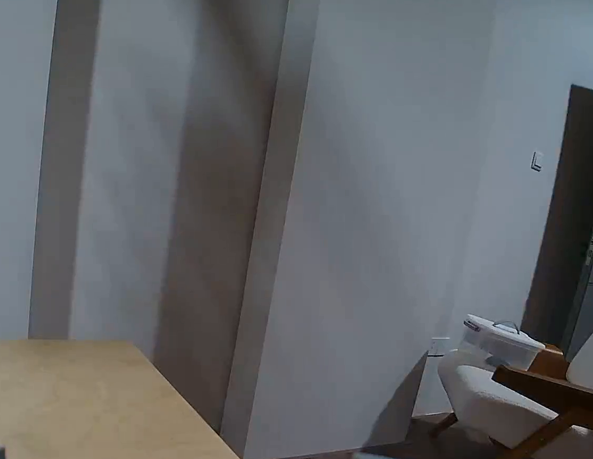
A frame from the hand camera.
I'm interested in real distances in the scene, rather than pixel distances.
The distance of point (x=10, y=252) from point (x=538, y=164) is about 260 cm.
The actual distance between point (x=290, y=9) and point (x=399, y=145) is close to 60 cm.
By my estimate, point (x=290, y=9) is 180 cm from the camera.
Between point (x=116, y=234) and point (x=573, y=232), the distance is 270 cm.
